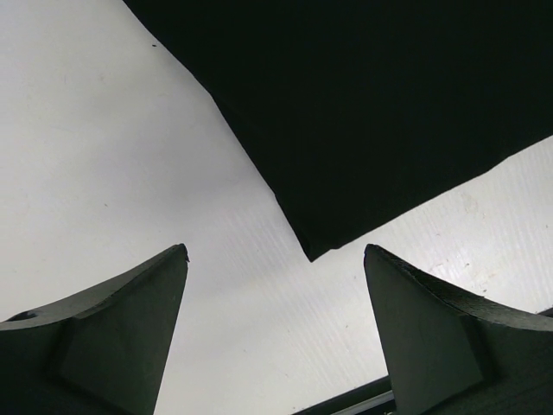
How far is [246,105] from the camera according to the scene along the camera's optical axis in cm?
20.6

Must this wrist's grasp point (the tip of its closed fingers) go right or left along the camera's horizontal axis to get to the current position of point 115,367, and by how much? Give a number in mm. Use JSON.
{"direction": "left", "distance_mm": 40}

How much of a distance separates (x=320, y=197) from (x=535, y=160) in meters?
0.14

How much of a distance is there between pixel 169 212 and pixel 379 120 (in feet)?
0.49

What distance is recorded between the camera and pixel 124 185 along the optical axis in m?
0.23

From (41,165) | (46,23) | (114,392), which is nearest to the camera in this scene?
(114,392)

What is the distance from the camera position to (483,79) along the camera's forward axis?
0.647 feet

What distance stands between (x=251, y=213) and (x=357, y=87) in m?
0.10

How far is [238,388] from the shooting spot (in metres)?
0.29

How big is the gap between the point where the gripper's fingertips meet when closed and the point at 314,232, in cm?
8.9

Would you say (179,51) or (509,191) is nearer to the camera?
(179,51)

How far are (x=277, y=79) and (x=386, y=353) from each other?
0.513ft

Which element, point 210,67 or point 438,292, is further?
point 210,67

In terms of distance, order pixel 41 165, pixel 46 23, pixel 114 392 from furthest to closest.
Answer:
pixel 41 165, pixel 46 23, pixel 114 392

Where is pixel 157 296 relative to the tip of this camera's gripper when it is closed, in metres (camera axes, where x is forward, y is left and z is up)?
(-0.036, 0.039, -0.011)

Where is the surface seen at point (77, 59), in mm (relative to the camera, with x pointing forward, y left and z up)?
(200, 120, 91)

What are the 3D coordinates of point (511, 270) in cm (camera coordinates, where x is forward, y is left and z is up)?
(25.0, -17.4, -4.3)

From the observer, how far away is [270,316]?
26.1 centimetres

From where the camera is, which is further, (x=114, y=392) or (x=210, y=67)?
(x=210, y=67)

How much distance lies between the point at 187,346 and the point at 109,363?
203 mm

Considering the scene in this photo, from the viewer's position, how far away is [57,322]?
0.07 meters

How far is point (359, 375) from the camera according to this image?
28.3 centimetres

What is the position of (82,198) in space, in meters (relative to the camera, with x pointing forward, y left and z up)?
(0.228, 0.133, 0.010)

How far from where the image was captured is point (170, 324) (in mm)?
127

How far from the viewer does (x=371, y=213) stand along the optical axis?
231 mm

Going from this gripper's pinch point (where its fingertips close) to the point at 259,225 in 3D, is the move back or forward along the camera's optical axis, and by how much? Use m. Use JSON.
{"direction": "forward", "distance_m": 0.087}

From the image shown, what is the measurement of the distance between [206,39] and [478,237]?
224 mm
